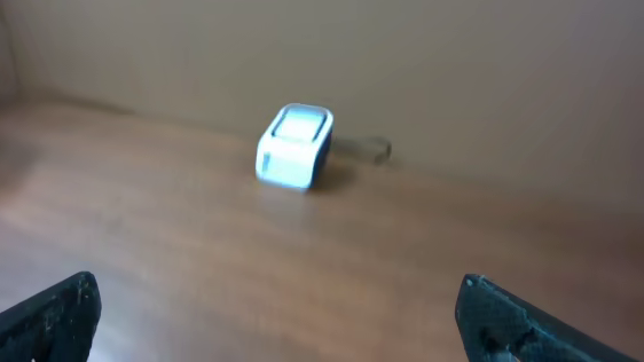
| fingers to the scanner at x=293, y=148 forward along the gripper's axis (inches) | 16.4 |
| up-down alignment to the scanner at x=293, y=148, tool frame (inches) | down by 5.6 |
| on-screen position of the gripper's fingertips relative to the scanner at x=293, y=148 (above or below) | below |
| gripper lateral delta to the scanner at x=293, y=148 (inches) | right by 0.8 |
